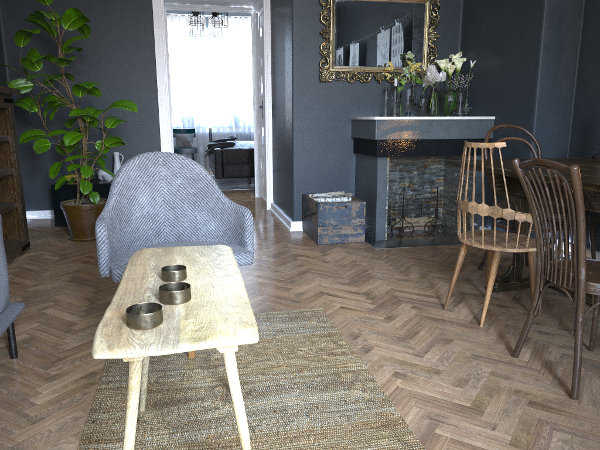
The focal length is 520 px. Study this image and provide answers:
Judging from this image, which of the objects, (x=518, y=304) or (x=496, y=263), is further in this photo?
(x=518, y=304)

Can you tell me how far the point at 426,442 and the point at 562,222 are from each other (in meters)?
2.28

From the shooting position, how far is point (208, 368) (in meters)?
2.02

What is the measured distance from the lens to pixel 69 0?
484cm

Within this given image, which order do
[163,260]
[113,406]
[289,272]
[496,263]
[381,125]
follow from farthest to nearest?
[381,125] > [289,272] > [496,263] > [113,406] > [163,260]

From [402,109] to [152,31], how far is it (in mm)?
2554

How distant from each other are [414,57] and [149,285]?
12.5ft

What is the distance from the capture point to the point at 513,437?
1.59m

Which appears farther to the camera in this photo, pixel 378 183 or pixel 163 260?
pixel 378 183

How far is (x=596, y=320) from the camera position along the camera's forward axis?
210cm

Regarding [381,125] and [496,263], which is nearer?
[496,263]

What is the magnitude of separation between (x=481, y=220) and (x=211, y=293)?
3.54 meters

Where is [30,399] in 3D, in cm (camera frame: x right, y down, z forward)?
(-94, 58, 181)

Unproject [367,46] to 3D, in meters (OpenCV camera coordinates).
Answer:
(0.56, -1.56, 4.35)

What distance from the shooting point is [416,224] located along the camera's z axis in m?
4.42

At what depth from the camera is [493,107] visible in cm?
411

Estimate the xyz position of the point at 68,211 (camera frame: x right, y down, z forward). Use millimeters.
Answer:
(-1819, -169, 4088)

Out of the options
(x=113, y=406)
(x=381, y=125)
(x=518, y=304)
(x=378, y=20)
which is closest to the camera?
(x=113, y=406)

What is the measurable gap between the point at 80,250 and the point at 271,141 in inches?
92.3

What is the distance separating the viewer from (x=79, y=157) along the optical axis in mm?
3907

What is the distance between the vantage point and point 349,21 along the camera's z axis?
14.0ft

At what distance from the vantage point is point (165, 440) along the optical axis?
157 cm

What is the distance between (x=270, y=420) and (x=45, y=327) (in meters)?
1.35
